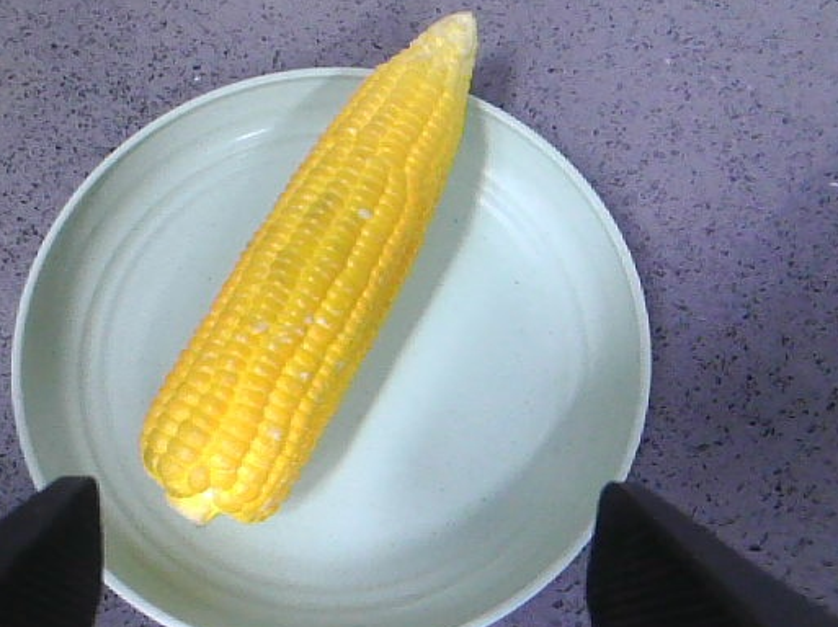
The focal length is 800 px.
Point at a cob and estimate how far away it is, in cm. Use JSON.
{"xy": [242, 410], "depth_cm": 21.5}
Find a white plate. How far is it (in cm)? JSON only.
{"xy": [441, 502], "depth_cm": 25.2}
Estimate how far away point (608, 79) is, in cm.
31.6
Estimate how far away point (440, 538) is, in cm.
24.6
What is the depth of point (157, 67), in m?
0.323
